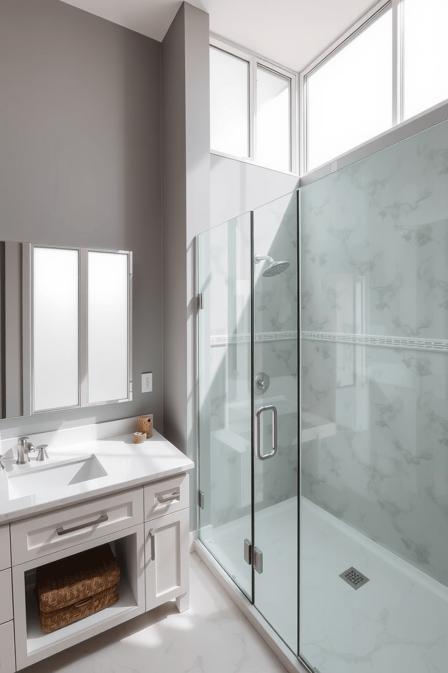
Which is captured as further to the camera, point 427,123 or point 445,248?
point 427,123

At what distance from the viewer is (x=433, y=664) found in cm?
125

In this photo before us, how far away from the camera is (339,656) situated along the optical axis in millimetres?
1360

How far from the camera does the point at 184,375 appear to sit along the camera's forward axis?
2.06 meters

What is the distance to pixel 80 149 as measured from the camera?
78.0 inches

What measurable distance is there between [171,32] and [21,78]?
87 centimetres

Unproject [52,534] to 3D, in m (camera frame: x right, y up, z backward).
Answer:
(-0.64, -0.73, -1.40)

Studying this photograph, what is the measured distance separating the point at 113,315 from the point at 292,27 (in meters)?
2.04

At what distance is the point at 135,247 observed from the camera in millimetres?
2166

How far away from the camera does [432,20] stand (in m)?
1.94

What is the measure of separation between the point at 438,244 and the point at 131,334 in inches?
61.3

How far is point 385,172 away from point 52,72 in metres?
1.75

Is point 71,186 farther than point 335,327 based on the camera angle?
Yes

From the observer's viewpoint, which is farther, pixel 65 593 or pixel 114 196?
pixel 114 196

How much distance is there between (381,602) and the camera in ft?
4.57

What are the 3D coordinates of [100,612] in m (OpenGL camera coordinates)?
(-0.51, -1.13, -1.55)

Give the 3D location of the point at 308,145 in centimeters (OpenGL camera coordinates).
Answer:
(61, 139, -274)

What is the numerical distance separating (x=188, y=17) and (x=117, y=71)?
469 millimetres

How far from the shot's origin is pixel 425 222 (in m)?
1.14

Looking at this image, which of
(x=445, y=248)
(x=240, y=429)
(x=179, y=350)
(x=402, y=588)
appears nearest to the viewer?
(x=445, y=248)

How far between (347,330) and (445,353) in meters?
0.35

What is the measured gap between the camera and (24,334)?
1.82 meters

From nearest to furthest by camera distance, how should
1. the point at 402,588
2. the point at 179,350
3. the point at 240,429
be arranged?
the point at 402,588
the point at 240,429
the point at 179,350
